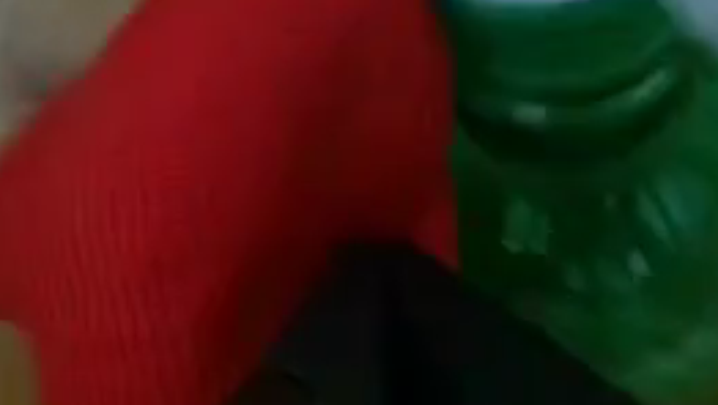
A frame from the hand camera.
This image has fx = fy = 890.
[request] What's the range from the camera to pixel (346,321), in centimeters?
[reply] 8.4 cm
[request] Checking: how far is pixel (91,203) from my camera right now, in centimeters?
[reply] 10.1 cm
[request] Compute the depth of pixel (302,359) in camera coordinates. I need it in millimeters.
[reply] 75 mm
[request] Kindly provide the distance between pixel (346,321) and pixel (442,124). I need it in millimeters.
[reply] 54 mm
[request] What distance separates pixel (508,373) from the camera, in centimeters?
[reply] 7.4 cm
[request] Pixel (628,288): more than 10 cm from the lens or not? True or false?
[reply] true
